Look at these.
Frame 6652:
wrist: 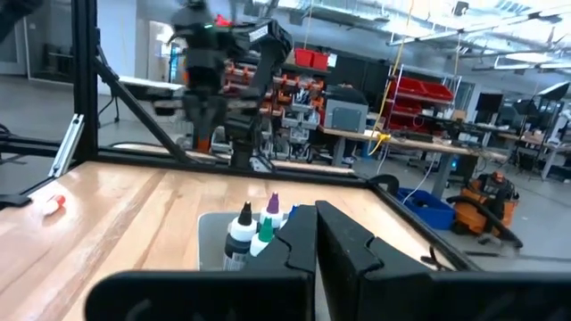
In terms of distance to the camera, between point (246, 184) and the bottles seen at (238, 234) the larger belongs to point (246, 184).
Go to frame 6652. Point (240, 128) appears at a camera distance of 69.3 cm.
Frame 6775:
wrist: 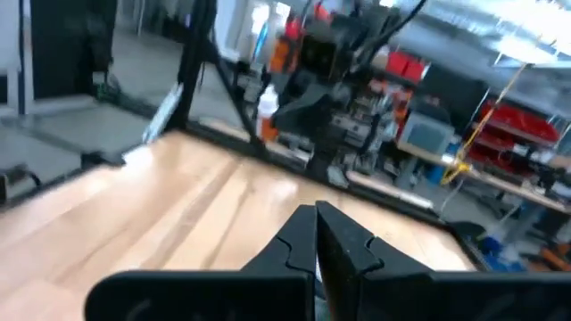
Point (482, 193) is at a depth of 398.1 cm.
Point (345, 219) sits 8.4 cm from the camera.
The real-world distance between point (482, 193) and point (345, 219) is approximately 475.7 cm.
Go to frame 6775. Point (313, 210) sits 9.3 cm from the camera.
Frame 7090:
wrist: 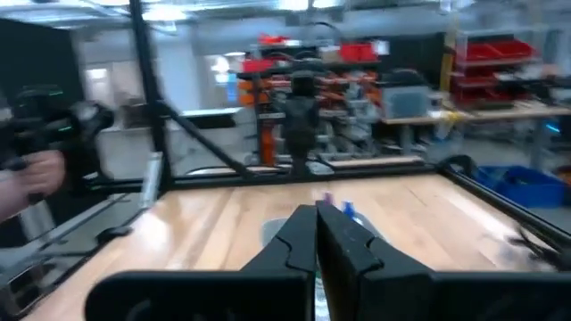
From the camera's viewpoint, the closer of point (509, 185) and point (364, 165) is point (364, 165).
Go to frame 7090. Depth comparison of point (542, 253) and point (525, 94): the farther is point (525, 94).
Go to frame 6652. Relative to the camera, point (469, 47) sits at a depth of 475.8 cm.
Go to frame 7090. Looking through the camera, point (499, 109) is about 234.3 cm away.
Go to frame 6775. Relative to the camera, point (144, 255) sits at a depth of 32.9 cm.
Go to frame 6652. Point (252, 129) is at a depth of 70.5 cm.
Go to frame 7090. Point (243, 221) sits 56.7 cm from the camera.
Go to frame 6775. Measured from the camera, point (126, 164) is 48.5 cm away.
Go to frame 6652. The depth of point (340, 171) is 87.0 cm.
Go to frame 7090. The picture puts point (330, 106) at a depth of 227.0 cm.
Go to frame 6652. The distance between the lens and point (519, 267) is 219.1 cm.
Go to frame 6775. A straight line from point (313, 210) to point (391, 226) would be 58.5 cm long.
